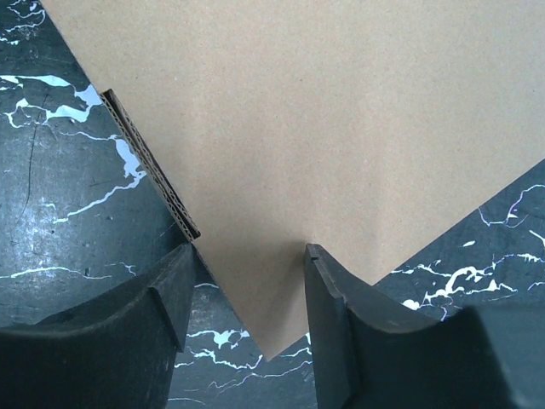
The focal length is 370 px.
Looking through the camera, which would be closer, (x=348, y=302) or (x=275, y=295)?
(x=348, y=302)

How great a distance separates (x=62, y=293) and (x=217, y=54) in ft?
0.45

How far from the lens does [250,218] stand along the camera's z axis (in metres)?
0.14

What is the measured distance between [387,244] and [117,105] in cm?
12.3

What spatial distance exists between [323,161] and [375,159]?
0.03m

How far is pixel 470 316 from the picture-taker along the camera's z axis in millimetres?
36

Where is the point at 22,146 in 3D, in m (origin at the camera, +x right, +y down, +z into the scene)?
(-0.118, -0.027, 0.171)

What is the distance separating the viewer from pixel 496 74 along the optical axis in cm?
17.4

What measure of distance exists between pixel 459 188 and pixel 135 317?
15.5 centimetres

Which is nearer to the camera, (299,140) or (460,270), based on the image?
(299,140)

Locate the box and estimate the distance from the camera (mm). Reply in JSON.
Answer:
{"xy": [349, 111], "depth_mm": 152}

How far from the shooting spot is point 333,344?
8.6 centimetres

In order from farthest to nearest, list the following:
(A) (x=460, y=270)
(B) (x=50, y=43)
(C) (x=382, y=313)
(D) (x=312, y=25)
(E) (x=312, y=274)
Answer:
(A) (x=460, y=270) > (B) (x=50, y=43) > (D) (x=312, y=25) > (E) (x=312, y=274) > (C) (x=382, y=313)

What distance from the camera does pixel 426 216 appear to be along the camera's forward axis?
0.560ft

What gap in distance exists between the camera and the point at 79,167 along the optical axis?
0.18 metres

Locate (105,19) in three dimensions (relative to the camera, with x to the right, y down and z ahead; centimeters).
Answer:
(-5.6, -6.2, 12.2)

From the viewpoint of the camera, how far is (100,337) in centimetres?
6.1

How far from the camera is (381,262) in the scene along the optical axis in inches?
6.55
